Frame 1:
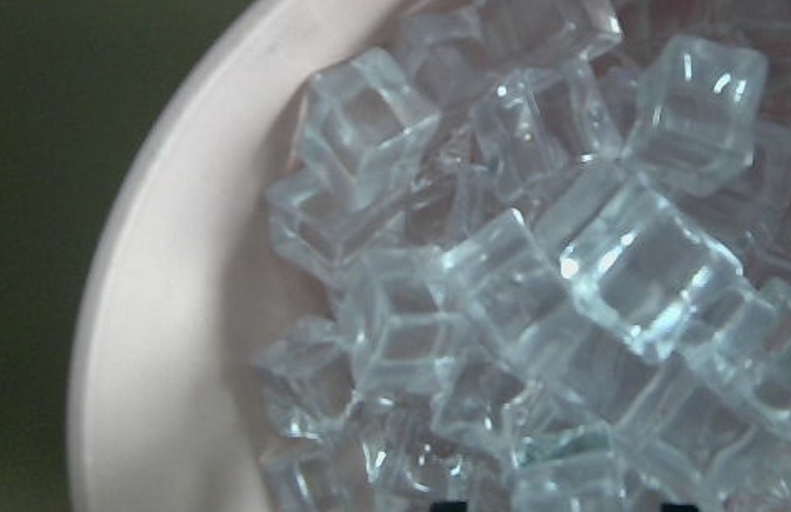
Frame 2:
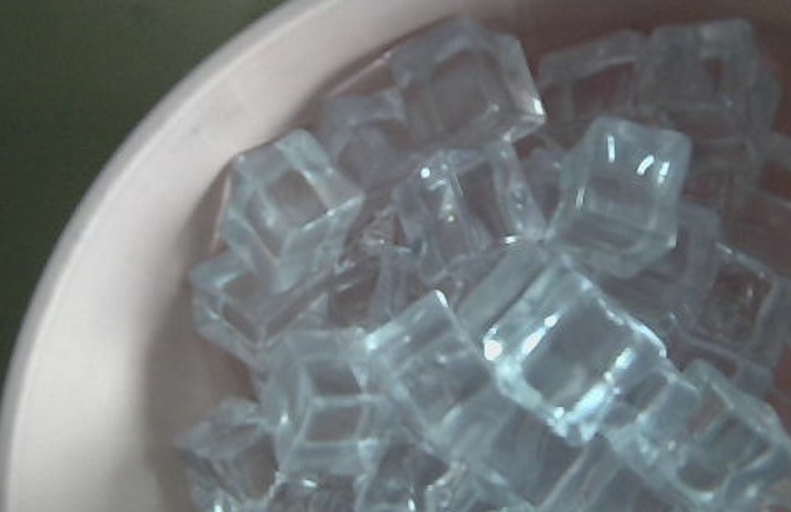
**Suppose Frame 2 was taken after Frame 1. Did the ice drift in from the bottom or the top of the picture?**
the top

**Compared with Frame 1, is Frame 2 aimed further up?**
yes

